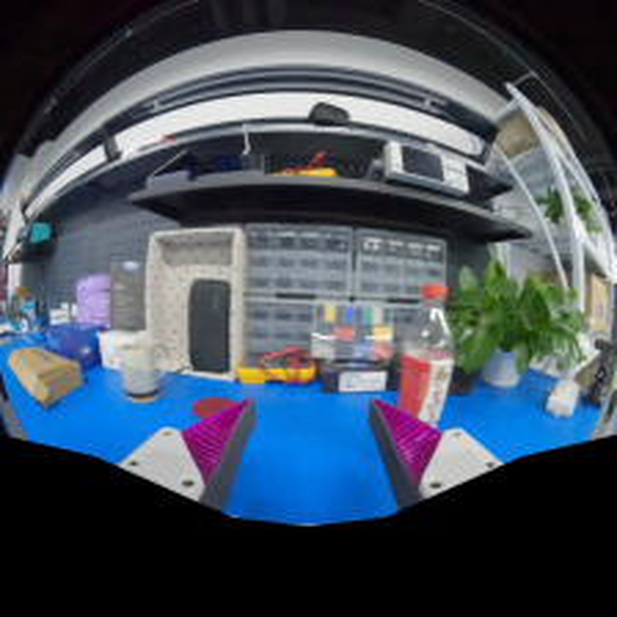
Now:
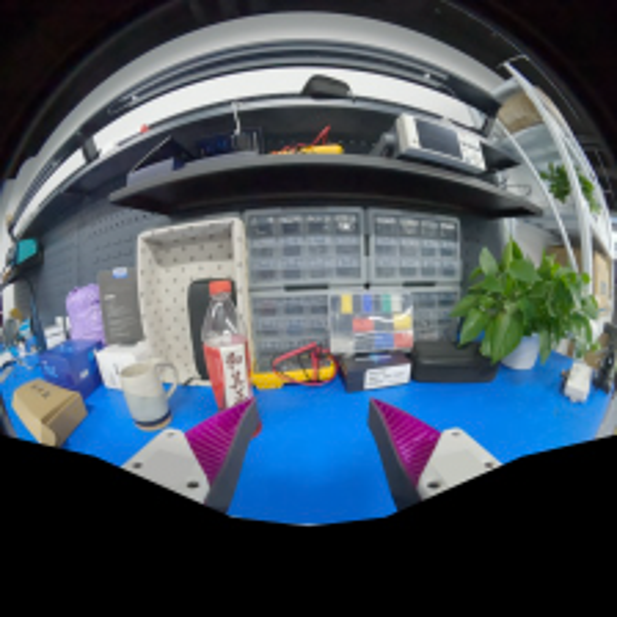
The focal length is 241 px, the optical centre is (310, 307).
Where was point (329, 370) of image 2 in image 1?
[308, 372]
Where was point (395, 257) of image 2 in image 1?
[380, 274]
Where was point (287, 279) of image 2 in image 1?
[279, 287]
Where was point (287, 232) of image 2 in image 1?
[283, 246]
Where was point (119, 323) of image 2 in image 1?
[125, 311]
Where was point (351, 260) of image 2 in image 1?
[338, 274]
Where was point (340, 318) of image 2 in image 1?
[323, 325]
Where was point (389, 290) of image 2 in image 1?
[372, 304]
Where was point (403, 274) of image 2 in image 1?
[387, 290]
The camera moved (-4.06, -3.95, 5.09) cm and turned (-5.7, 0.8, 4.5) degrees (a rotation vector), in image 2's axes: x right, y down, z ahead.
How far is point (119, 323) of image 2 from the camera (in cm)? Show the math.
Match in image 1: (125, 311)
Lens distortion: too large to triangulate
Estimated depth ≈ 46.2 cm
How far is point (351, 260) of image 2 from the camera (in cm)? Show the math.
Match in image 1: (338, 274)
Lens distortion: small
Corrected for the turn = (338, 274) rotated by (5.7, -0.8, -4.5) degrees = (331, 247)
Parallax in x = 331 - 351 = -20 px
Pixels from centre = 331 - 310 = 21 px
Depth = (focal length × move right - pixels from centre × move ahead) / parallax = (241 × (-4.06) - 21 × 5.09) / (-20) = (-978.46 - 106.89) / (-20) = -1085.35 / (-20) = 54.3 cm
